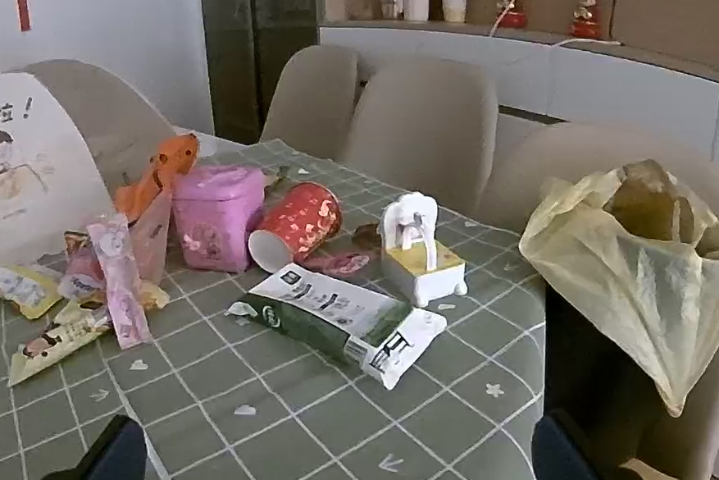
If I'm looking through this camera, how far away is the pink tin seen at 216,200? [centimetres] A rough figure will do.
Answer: I'd say 45 centimetres.
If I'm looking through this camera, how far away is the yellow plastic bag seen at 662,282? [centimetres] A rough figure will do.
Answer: I'd say 38 centimetres.
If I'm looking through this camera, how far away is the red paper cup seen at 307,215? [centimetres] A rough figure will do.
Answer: I'd say 48 centimetres.
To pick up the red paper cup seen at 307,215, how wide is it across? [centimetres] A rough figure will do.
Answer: 6 centimetres wide.
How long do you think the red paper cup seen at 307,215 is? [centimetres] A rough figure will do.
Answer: around 10 centimetres
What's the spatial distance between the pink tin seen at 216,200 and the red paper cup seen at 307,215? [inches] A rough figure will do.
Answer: About 4 inches apart.
